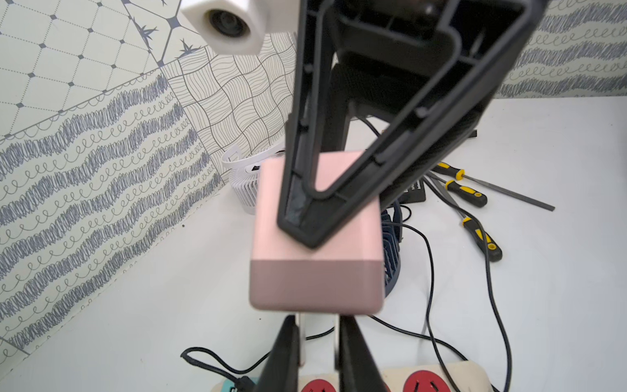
Which has the lower depth value, the point at <244, 85> or the pink cube at <314, 283>? Tell me briefly. -> The pink cube at <314, 283> is nearer the lens.
Any idea how far the point at <45, 198> is from the pink cube at <314, 283> in millimetres? Tell me briefly. -> I get 566mm.
The point at <515, 127> — depth in millimetres? Tell me briefly. -> Roughly 470mm.
Calculate the distance from the point at <515, 127> to the point at <580, 345>. [millimetres] Tell me briefly. -> They're about 352mm apart.
What's the depth to the point at <27, 33> in millimetres? Tell me briefly. -> I'd estimate 400mm.
farther from camera: the point at <32, 70> than the point at <580, 345>? -> Yep
Looking at this photo, what's the depth of the point at <186, 86> in millimetres? Tell me briefly. -> Its depth is about 579mm.
Taking 300mm as the threshold, is the point at <45, 198> beyond it from the camera? -> Yep
